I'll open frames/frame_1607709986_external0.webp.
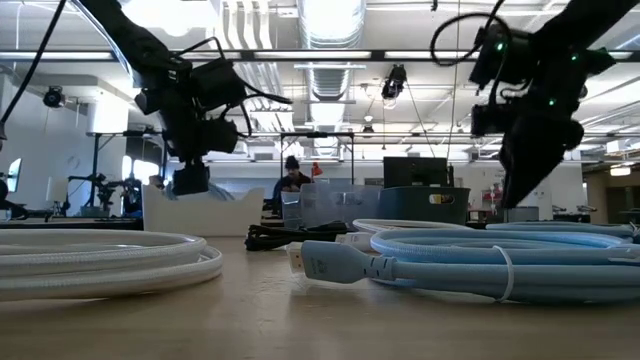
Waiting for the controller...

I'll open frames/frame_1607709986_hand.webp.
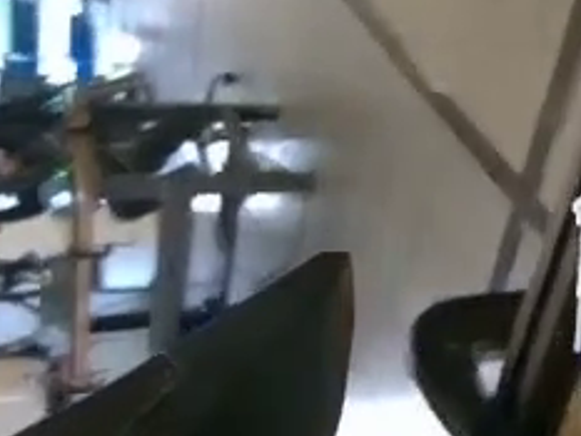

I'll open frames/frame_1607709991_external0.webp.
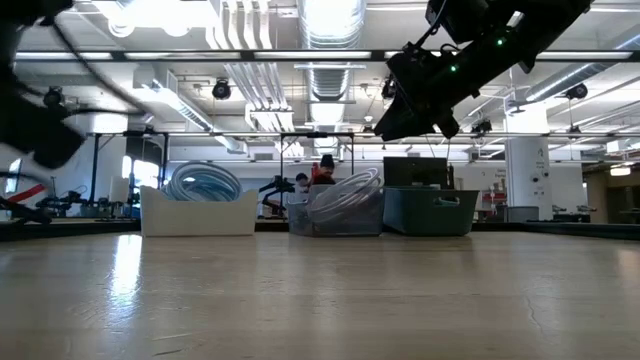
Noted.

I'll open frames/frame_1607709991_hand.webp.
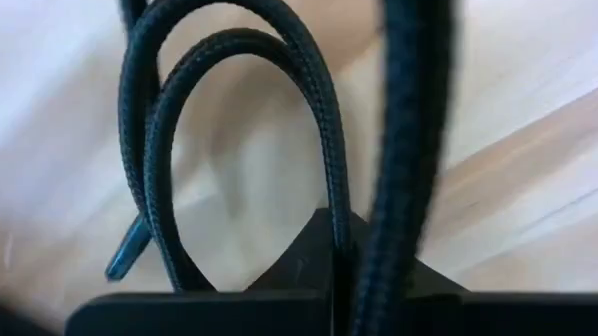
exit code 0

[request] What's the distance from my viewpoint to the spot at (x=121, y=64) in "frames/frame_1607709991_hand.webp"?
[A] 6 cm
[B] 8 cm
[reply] [B] 8 cm
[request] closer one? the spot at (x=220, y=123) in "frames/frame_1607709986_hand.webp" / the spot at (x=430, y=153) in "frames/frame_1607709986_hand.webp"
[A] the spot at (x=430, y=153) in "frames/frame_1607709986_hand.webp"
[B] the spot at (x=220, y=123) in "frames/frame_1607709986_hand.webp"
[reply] [A] the spot at (x=430, y=153) in "frames/frame_1607709986_hand.webp"
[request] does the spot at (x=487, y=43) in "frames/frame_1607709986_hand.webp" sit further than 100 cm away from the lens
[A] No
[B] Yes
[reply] [B] Yes
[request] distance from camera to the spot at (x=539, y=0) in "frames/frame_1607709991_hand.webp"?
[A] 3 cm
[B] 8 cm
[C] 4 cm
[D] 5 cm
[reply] [B] 8 cm
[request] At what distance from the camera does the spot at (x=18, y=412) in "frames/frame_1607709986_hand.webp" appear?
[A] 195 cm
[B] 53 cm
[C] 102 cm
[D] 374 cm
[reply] [D] 374 cm
